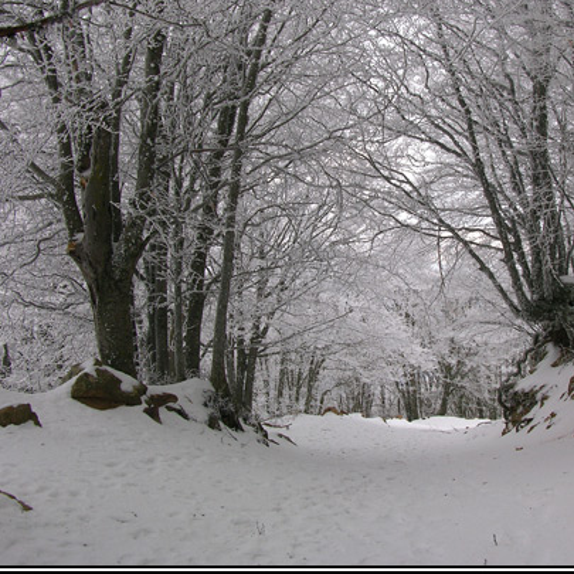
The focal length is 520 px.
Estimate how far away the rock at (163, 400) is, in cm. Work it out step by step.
Endpoints: (144, 402), (178, 397)
Actual size ≈ 40.6 cm
Size in pixels = √((178 - 144)² + (402 - 397)²) = 34 px
Distance = focal length × actual size / size in pixels = 520 × 40.6 / 34 = 620.9 cm
